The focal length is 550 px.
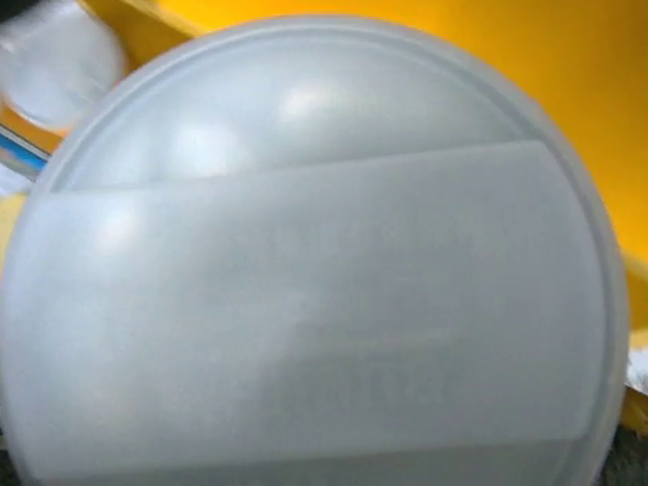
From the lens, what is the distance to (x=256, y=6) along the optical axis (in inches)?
9.05

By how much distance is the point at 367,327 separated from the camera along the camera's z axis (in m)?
0.060

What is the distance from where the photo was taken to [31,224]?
0.231ft

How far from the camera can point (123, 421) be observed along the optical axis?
6.0 centimetres

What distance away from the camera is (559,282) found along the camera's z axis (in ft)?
0.200

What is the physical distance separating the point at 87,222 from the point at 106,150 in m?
0.011

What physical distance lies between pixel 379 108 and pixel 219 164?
2.1 centimetres

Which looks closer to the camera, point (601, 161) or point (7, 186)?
point (601, 161)

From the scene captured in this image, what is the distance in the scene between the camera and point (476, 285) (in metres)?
0.061

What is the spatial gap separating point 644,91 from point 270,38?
172mm

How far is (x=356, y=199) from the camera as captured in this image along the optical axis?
0.213 feet

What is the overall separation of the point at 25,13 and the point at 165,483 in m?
0.186

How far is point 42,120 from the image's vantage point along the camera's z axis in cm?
29.5

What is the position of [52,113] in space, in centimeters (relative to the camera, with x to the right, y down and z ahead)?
(-14.1, -6.7, 29.5)

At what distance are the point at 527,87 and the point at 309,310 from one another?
0.173 m

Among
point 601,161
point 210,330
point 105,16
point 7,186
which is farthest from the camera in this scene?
point 7,186

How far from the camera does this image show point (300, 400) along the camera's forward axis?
5.9 cm

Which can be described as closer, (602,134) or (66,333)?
(66,333)

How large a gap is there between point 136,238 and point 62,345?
1.5 centimetres

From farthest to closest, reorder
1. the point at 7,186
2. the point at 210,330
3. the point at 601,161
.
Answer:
the point at 7,186 > the point at 601,161 > the point at 210,330

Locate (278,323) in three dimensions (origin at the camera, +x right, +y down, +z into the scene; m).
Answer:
(-0.005, 0.009, 0.061)

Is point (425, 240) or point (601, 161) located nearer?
point (425, 240)

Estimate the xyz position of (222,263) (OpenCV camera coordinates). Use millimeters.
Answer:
(-12, 2, 64)
